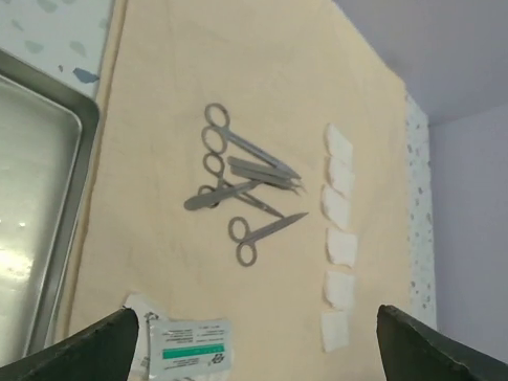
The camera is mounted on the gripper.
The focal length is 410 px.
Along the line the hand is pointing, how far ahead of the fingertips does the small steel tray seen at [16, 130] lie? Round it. Along where the gripper points, the separation between its tips and the small steel tray seen at [16, 130] is 0.16 m.
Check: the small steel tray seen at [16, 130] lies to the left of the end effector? yes
